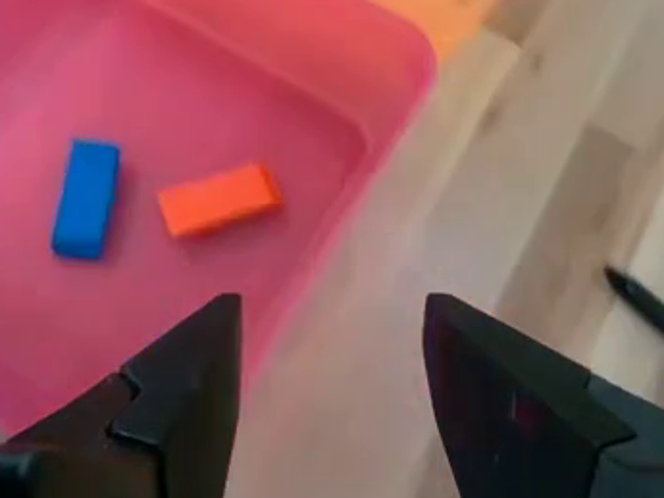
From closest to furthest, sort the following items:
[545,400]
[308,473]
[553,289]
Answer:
[545,400] < [308,473] < [553,289]

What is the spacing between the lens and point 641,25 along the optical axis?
32.2cm

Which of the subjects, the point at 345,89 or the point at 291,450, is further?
the point at 345,89

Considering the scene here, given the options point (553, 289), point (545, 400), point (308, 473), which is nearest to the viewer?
point (545, 400)

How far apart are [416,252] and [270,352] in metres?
0.076

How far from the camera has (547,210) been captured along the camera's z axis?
0.938 feet

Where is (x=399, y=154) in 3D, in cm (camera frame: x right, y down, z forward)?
(3.0, -4.3, 28.4)

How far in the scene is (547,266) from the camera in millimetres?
278

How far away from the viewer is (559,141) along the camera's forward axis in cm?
29.7

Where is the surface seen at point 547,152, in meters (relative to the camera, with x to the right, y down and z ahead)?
(0.099, -0.045, 0.294)

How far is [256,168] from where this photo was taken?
0.856 ft

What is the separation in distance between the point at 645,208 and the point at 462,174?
0.085 m

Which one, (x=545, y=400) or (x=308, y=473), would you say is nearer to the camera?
(x=545, y=400)

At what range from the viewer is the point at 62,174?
0.261m

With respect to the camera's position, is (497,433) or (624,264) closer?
(497,433)

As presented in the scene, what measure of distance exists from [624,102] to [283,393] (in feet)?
0.699

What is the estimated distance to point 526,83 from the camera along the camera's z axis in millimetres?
303

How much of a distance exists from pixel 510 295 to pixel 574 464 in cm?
21.3

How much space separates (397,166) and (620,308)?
11.3 cm

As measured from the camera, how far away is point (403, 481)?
0.808ft

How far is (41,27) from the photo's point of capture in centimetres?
27.7

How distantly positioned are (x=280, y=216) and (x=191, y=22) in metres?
0.104

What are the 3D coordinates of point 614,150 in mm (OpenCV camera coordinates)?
(132, -46, 299)
